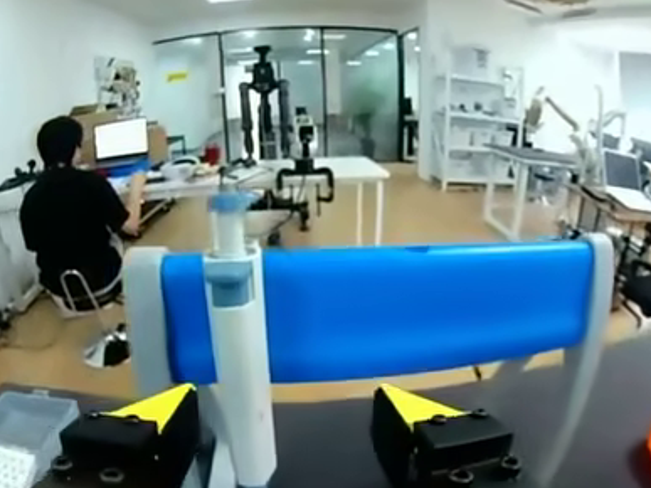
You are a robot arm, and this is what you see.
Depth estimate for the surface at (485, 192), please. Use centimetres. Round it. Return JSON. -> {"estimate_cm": 416}
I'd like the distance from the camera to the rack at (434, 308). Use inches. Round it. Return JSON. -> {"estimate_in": 7}
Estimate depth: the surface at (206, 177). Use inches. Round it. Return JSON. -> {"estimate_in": 64}
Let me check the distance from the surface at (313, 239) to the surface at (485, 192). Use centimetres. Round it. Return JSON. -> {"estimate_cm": 256}
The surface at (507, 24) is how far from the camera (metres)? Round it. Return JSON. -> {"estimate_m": 3.72}
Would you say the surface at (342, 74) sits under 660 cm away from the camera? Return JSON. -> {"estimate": true}
